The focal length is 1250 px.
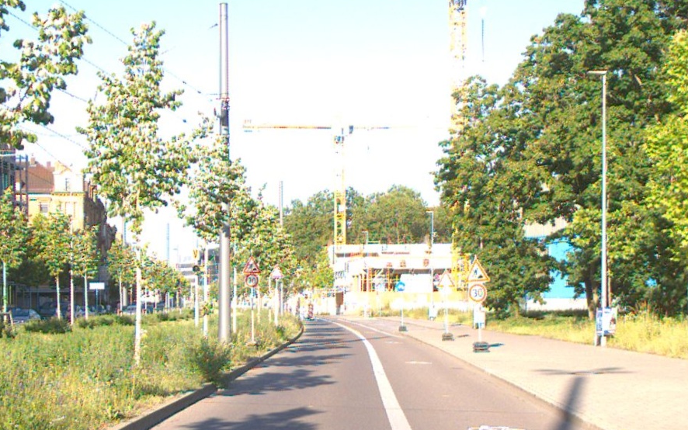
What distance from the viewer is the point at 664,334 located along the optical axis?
125 ft

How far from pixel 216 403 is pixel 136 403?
9.18 feet

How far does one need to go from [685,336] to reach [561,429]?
728 inches

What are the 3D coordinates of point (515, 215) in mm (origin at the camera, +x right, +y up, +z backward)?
(10130, -60, -74951)

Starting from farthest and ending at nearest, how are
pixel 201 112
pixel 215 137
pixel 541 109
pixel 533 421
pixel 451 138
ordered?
pixel 451 138 → pixel 541 109 → pixel 215 137 → pixel 201 112 → pixel 533 421

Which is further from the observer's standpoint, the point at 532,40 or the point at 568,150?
the point at 532,40

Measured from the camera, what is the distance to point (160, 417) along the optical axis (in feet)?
52.1

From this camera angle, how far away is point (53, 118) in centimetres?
1337

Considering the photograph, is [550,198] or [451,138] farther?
[451,138]

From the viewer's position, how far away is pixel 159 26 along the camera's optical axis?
23.2 m

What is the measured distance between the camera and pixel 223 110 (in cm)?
3709

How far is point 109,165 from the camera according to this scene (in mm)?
22725

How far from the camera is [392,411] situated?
18.3m

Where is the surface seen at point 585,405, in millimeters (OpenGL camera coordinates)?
(3579, -2700, -18609)

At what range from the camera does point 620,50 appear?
173 ft

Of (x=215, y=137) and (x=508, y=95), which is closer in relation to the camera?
(x=215, y=137)

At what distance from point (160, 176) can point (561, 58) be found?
3740 cm

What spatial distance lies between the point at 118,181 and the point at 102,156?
0.51m

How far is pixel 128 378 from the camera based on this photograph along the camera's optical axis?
17284 mm

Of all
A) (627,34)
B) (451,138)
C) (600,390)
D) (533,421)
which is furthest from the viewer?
(451,138)

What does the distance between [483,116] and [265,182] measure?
2360 cm

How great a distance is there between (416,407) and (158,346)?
7484mm

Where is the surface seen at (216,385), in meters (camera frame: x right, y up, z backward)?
(-2.27, -2.89, -22.14)
